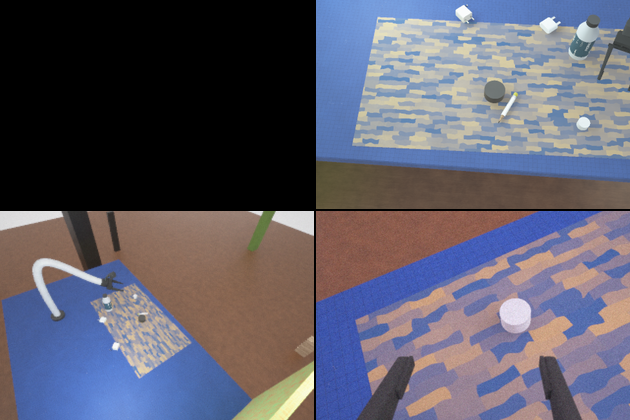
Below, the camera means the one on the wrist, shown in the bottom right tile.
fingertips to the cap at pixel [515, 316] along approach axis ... 3.9 in
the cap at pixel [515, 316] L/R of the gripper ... right
